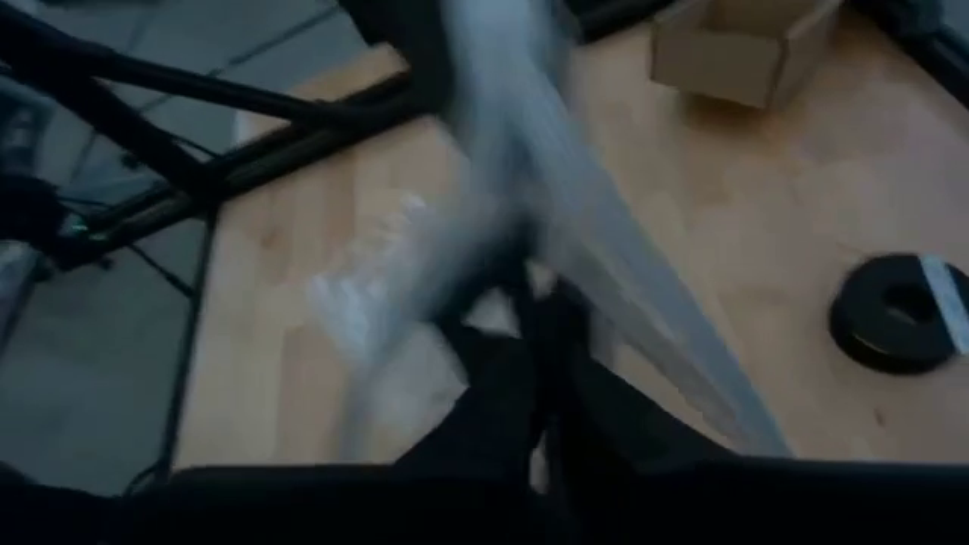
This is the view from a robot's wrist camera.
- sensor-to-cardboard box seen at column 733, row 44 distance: 364 mm
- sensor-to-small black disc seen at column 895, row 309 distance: 285 mm
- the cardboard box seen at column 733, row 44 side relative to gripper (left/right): right
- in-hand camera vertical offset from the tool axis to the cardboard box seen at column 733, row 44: 89 mm up
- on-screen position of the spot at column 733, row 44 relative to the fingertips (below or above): above
